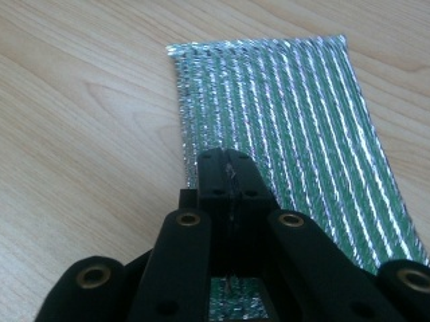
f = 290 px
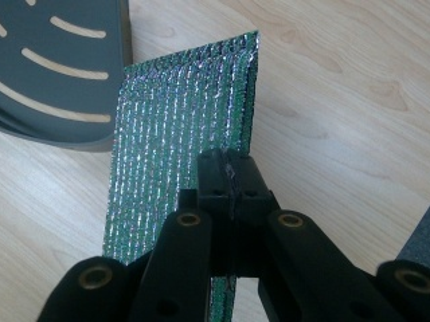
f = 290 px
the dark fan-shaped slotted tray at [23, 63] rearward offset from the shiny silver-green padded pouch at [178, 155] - 10.9 cm.
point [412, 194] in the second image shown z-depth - 26.9 cm.
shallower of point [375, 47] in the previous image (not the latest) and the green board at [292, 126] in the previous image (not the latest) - The green board at [292, 126] in the previous image (not the latest).
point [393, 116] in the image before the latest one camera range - 16.5 cm.
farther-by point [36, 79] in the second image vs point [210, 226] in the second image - 18.5 cm.
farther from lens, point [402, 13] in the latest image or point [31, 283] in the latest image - Point [402, 13] in the latest image.
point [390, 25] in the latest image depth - 28.1 cm.
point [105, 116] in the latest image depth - 25.9 cm.
